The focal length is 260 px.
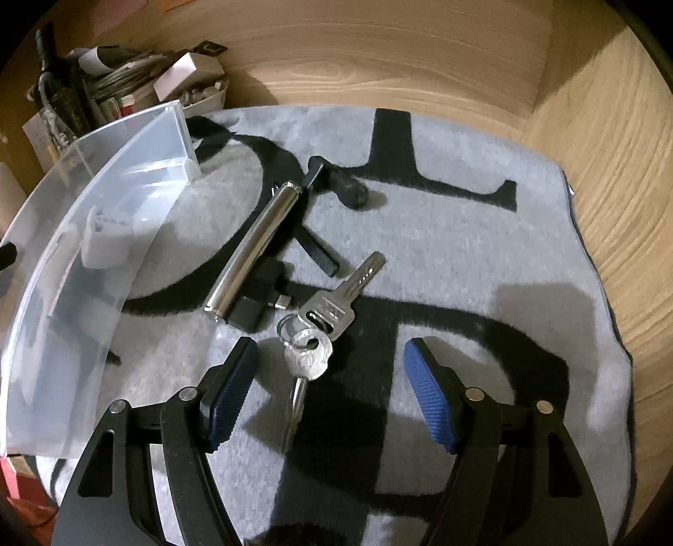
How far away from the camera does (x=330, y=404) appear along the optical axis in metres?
0.107

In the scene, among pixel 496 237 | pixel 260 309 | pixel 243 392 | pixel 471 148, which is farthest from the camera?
pixel 471 148

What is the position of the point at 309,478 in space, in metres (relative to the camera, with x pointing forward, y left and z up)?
(0.087, 0.009, -0.086)

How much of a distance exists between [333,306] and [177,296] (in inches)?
3.69

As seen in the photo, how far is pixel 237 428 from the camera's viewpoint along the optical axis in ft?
0.326

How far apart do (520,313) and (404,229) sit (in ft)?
0.306

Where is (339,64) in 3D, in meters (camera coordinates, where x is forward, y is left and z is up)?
(0.246, -0.012, 0.273)

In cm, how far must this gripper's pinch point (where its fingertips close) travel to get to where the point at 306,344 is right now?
1.8

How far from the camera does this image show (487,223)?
0.550 ft

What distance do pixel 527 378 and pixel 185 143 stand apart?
296 millimetres

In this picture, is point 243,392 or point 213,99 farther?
point 213,99

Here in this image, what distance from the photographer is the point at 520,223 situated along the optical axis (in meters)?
0.169

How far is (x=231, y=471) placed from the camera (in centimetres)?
8.7

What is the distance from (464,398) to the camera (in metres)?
0.069

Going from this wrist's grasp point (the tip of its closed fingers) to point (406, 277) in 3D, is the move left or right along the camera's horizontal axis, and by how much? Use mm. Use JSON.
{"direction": "right", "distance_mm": 42}

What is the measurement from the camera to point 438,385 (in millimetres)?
77

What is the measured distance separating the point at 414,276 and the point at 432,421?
0.086m

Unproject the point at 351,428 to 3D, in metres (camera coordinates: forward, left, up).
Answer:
(0.100, -0.009, -0.065)

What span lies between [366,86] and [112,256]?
0.334m

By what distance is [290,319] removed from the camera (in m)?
0.129

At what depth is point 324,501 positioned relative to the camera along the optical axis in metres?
0.081

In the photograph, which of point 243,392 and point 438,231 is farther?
point 438,231

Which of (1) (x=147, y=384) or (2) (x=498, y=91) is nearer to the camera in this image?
(1) (x=147, y=384)

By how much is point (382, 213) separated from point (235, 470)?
17.4 cm

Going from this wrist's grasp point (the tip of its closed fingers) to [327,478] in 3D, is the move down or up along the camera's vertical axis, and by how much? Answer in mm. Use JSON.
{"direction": "down", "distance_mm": 49}

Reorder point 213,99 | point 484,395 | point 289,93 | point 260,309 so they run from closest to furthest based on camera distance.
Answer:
point 484,395, point 260,309, point 213,99, point 289,93

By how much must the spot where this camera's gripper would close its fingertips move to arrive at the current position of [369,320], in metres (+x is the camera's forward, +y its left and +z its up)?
(0.000, -0.019, 0.016)
